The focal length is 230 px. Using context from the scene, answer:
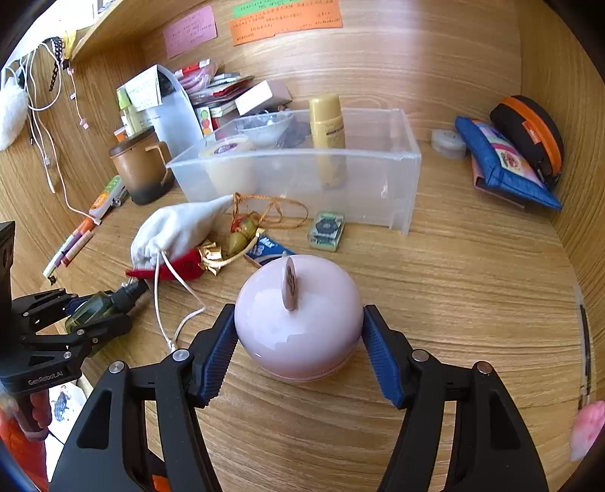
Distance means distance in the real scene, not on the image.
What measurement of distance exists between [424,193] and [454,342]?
6.89 inches

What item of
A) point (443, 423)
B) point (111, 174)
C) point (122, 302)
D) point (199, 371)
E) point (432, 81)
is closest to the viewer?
point (199, 371)

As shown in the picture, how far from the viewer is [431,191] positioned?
236mm

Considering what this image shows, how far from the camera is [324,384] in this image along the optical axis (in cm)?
12.1

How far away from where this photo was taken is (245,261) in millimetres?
202

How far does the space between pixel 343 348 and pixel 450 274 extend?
127mm

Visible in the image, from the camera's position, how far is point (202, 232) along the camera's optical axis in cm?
18.6

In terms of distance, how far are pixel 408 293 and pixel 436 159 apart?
25.2 centimetres

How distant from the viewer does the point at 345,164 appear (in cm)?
16.7

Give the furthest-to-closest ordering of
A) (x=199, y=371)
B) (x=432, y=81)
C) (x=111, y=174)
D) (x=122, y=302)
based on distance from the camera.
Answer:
(x=111, y=174) > (x=432, y=81) > (x=122, y=302) > (x=199, y=371)

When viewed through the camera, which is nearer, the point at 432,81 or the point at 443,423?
the point at 443,423

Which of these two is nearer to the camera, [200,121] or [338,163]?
[338,163]

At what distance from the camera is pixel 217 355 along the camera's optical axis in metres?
0.078

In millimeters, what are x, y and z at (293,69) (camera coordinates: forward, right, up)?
(321, -11, 323)

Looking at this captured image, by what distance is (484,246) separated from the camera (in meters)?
0.169

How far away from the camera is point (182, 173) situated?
0.732ft

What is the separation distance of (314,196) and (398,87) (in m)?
0.282

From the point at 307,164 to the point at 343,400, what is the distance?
16.8cm

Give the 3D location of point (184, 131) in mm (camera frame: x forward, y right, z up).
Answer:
(338, -204, 214)

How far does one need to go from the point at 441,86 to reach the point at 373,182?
0.289 metres

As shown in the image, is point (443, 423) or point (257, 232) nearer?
point (443, 423)

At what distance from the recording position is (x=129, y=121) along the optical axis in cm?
30.3

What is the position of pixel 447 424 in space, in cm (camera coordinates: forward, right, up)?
(8.5, 8.5, -9.9)
